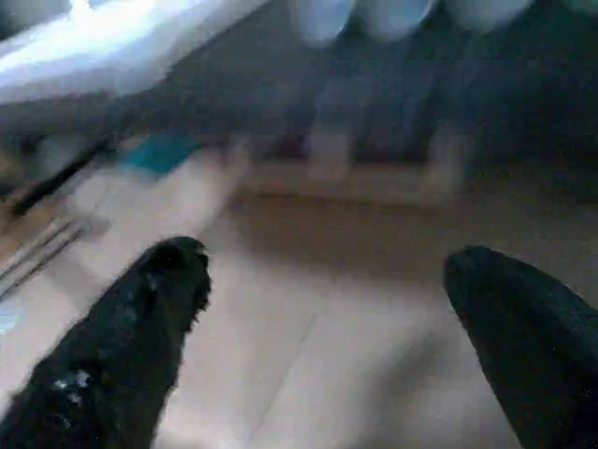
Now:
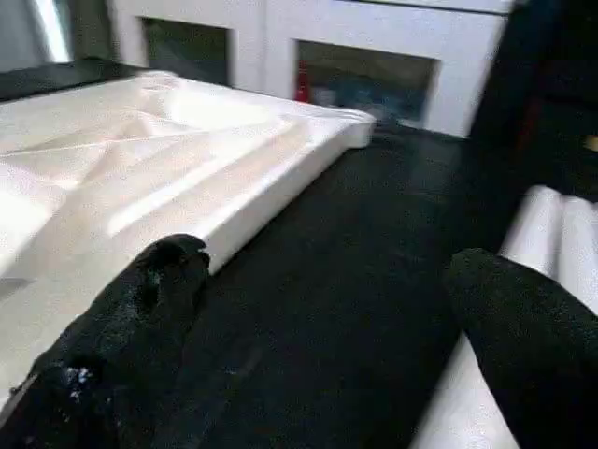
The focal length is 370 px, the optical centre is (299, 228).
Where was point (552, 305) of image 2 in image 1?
on the gripper
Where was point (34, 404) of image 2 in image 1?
on the gripper
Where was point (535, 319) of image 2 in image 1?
on the gripper
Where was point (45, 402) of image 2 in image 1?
on the gripper
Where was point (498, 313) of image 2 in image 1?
on the gripper
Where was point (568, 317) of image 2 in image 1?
on the gripper
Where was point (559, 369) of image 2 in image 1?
on the gripper
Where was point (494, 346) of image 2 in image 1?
on the gripper
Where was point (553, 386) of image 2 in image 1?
on the gripper
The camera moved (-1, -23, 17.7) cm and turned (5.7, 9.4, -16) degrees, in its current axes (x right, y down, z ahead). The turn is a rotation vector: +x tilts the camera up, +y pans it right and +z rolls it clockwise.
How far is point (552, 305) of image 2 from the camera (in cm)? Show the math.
Same point in image 1: it moves with the camera, so can't triangulate
Depth ≈ 6.5 cm
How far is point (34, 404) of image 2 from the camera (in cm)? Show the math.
Same point in image 1: it moves with the camera, so can't triangulate
Depth ≈ 5.2 cm
